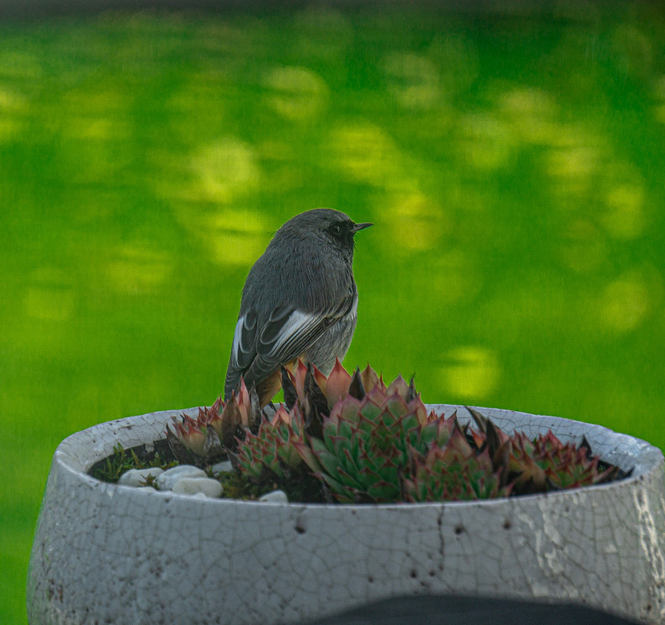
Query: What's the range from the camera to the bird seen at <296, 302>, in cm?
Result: 58.4 centimeters
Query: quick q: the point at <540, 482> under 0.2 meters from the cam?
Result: No
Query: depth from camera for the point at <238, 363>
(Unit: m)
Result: 0.576 meters
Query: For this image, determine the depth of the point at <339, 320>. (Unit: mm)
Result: 608 millimeters
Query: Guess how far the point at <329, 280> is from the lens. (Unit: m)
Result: 0.602 meters
